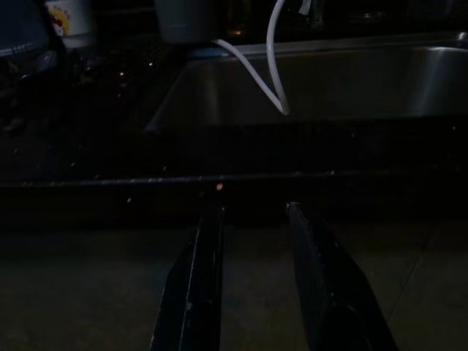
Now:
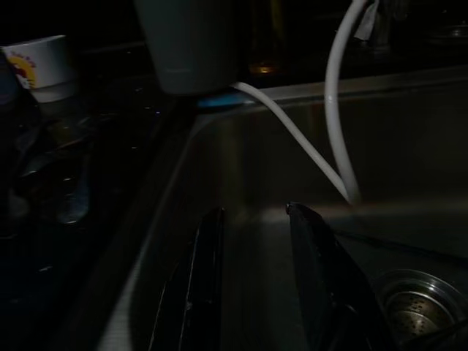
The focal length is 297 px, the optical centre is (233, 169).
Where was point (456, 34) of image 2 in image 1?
[367, 15]
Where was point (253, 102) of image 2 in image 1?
[227, 54]
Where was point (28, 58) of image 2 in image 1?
[65, 11]
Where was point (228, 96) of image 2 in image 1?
[210, 49]
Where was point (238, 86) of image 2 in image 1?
[217, 42]
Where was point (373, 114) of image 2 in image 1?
[309, 67]
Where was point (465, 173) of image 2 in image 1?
[371, 114]
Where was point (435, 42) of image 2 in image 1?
[353, 20]
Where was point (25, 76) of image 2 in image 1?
[61, 25]
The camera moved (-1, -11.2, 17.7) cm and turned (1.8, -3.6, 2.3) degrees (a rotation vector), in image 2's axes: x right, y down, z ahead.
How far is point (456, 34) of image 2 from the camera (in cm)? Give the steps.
Same point in image 1: (367, 15)
Lens distortion: small
Without the rotation = (367, 15) rotated by (-1.8, 3.6, -2.3) degrees = (381, 17)
Parallax in x = 381 - 456 = -75 px
Pixels from centre = 381 - 233 = 148 px
Depth = (focal length * move right - pixels from centre * move ahead) / parallax = (297 * (-1) - 148 * 17.7) / (-75) = (-297 - 2619.6) / (-75) = -2916.6 / (-75) = 38.9 cm
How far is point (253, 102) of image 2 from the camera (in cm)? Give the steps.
Same point in image 1: (227, 54)
Lens distortion: small
Without the rotation = (227, 54) rotated by (-1.8, 3.6, -2.3) degrees = (241, 65)
Parallax in y = 65 - 102 = -37 px
Pixels from centre = 65 - 169 = -104 px
Depth = (focal length * move down - pixels from centre * move ahead) / parallax = (297 * (-11.2) - (-104) * 17.7) / (-37) = (-3326.4 - (-1840.8)) / (-37) = -1485.6 / (-37) = 40.2 cm
